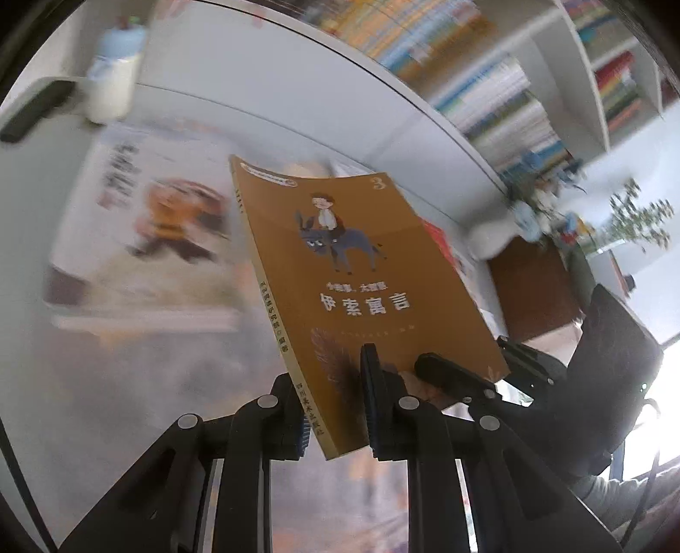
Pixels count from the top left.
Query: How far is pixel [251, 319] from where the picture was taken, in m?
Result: Maybe 0.236 metres.
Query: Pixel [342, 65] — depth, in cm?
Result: Somewhere near 32.0 centimetres.
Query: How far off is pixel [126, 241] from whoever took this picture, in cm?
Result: Its depth is about 18.1 centimetres.
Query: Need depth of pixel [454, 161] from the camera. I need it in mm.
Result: Looks like 513 millimetres.
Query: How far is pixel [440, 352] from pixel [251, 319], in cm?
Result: Around 16.7 centimetres, point to point.
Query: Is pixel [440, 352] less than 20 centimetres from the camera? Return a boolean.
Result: True
